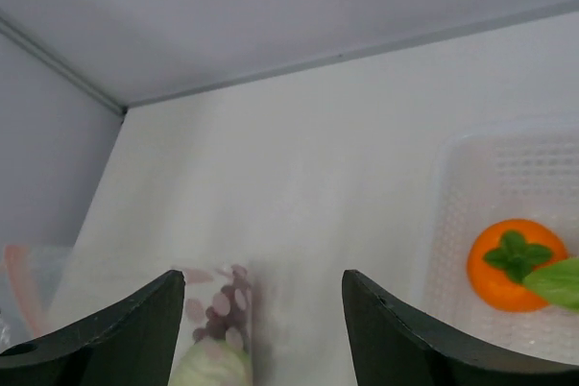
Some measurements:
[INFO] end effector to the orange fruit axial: 4.3 inches
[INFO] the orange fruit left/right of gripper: right
